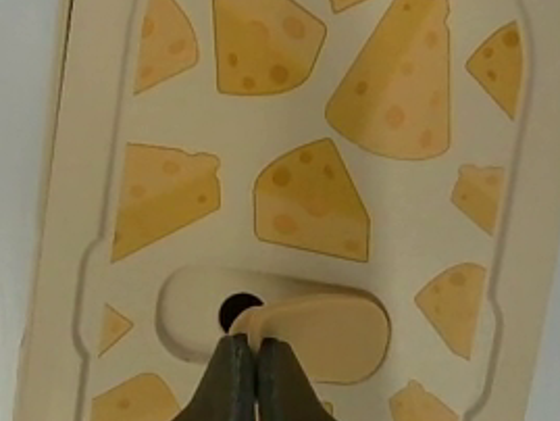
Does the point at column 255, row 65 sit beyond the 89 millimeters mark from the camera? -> yes
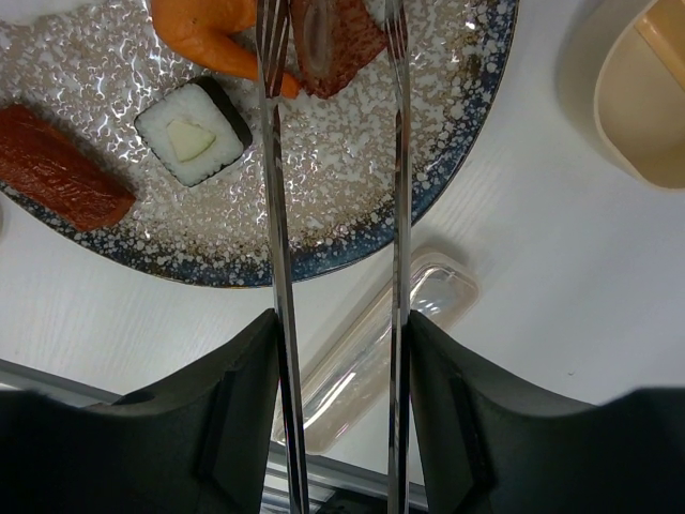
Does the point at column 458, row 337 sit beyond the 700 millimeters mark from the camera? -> no
